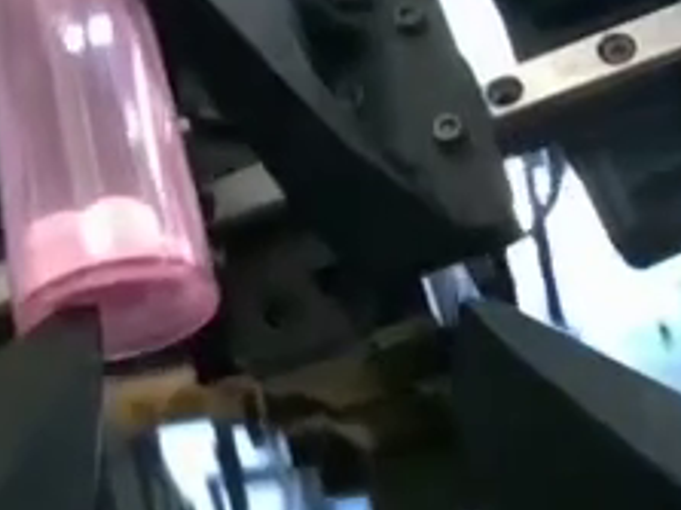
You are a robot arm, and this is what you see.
[request] Depth to the surface at (590, 367), please. Answer in a sentence.
[reply] As far as I can tell, the surface at (590, 367) is 90 millimetres from the camera.
[request] distance the surface at (10, 47) and the surface at (477, 230)
Answer in a sentence.
[reply] A string stretched from the surface at (10, 47) to the surface at (477, 230) would measure 79 millimetres.
[request] What is the distance between the camera and the surface at (10, 47)? Answer in a sentence.
[reply] The z-distance from the camera to the surface at (10, 47) is 115 millimetres.
[request] Quick one: depth of the surface at (529, 145)? Answer in a sentence.
[reply] The depth at the surface at (529, 145) is 184 millimetres.
[request] what is distance between the surface at (590, 367) and the surface at (258, 374)
Answer in a sentence.
[reply] The actual distance between the surface at (590, 367) and the surface at (258, 374) is close to 116 millimetres.
[request] What's the z-distance of the surface at (41, 377) from the camera? Answer in a sentence.
[reply] Measured from the camera, the surface at (41, 377) is 84 millimetres away.
